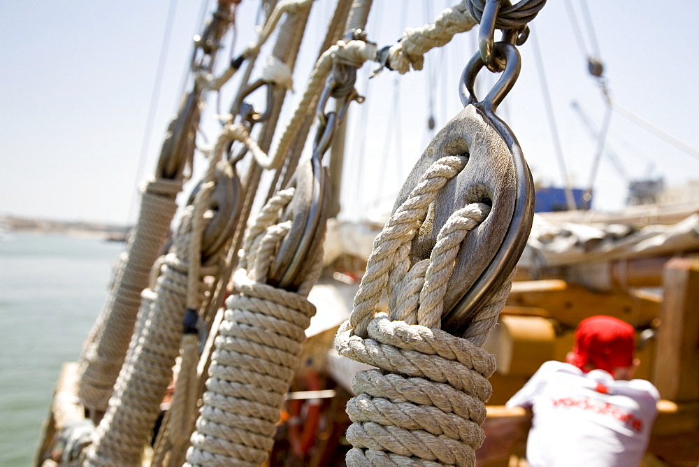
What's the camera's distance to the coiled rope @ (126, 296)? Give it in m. 1.65
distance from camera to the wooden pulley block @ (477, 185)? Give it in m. 0.75
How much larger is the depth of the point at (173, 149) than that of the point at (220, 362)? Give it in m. 0.69
